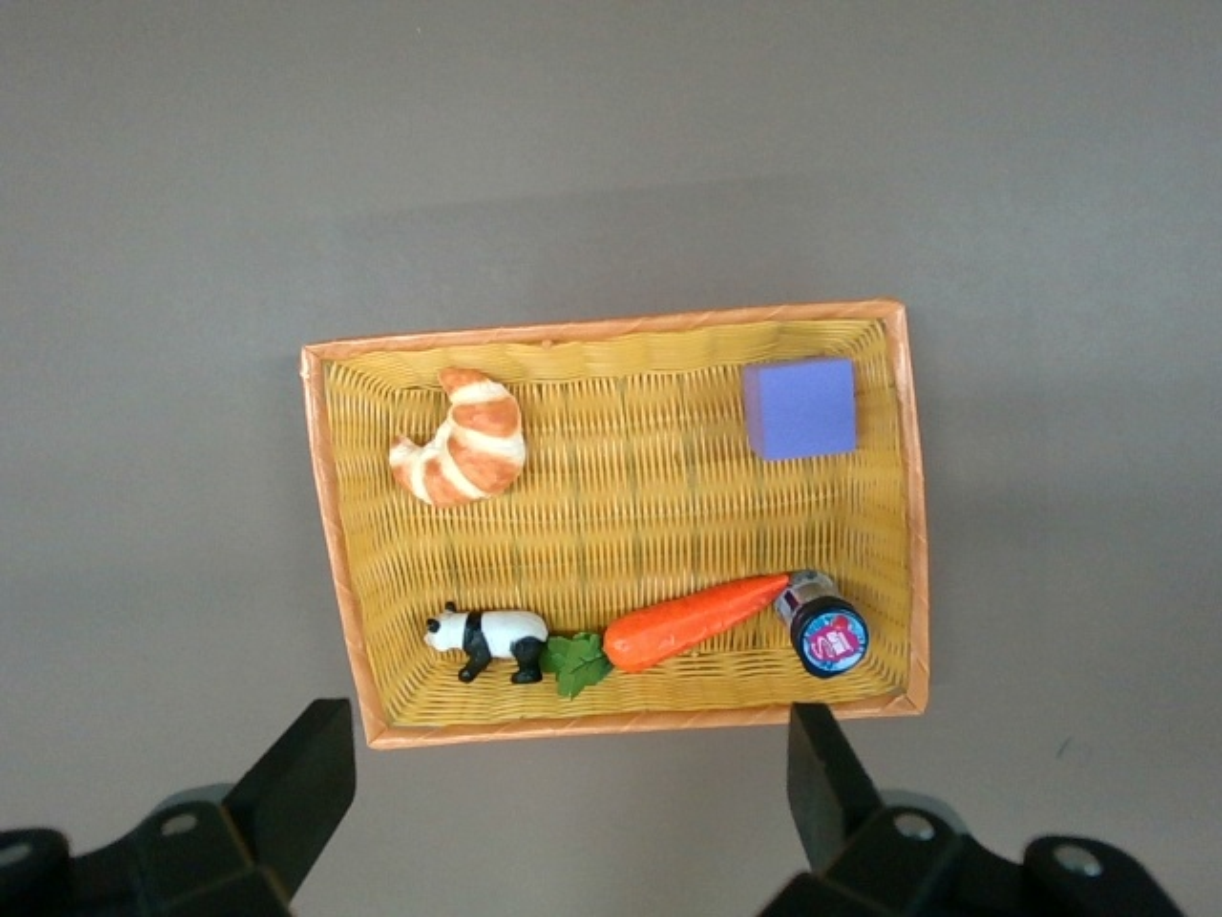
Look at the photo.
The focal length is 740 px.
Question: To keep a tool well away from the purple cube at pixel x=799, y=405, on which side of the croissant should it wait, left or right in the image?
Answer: left

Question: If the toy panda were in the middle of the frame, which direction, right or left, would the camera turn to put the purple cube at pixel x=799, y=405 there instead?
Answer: right

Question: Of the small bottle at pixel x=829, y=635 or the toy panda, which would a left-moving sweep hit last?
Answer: the toy panda

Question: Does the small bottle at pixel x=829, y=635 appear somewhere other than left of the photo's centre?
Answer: yes

